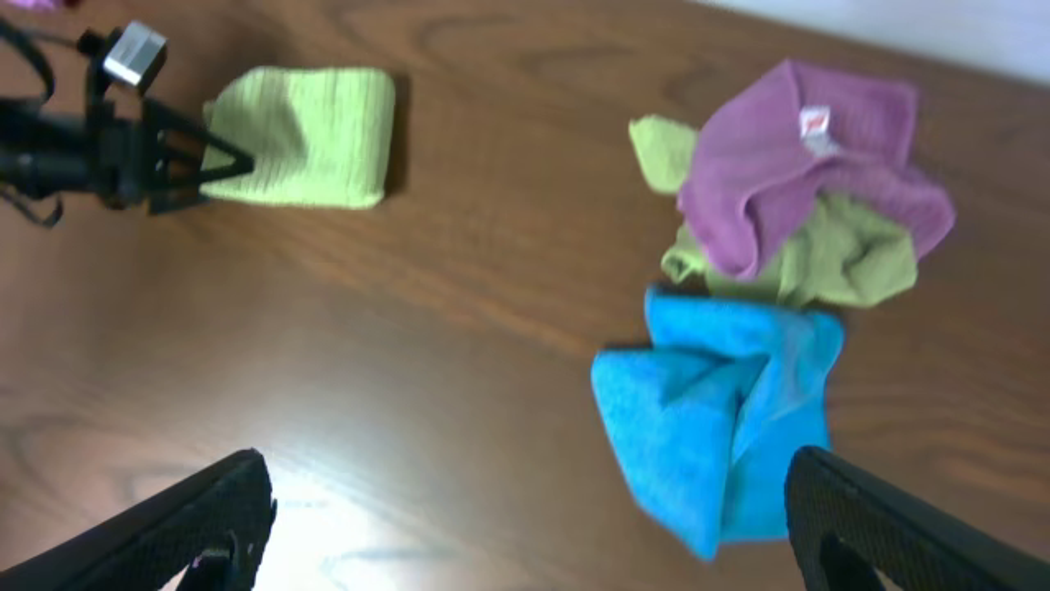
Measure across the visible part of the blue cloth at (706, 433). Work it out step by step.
Real size ≈ 17.8 cm
Edges: (692, 549), (724, 301)
Size in the image = sqrt((724 - 692)^2 + (549 - 301)^2) = 250 px
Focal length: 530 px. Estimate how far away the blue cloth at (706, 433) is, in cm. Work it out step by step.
Depth = focal length * real size / size in the image = 530 * 17.8 / 250 = 37.7 cm
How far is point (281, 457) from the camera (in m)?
0.451
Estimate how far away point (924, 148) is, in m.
0.459
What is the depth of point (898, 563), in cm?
6.8
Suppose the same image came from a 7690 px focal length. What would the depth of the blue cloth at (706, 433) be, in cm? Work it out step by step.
Depth = focal length * real size / size in the image = 7690 * 17.8 / 250 = 547.5 cm
